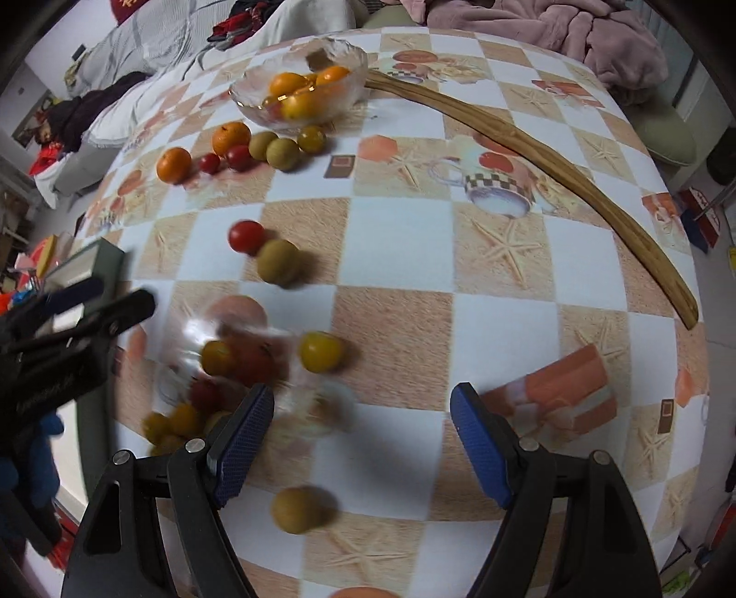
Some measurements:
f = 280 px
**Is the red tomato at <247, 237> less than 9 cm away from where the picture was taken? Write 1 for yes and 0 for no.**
0

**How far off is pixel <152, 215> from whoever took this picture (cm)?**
About 21.7 cm.

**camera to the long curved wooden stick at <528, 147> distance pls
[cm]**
About 16.1 cm.

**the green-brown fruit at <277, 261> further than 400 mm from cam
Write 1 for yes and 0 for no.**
0

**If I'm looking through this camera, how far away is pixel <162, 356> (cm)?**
About 17.1 cm.

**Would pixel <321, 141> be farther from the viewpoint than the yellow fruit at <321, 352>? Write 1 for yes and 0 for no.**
1

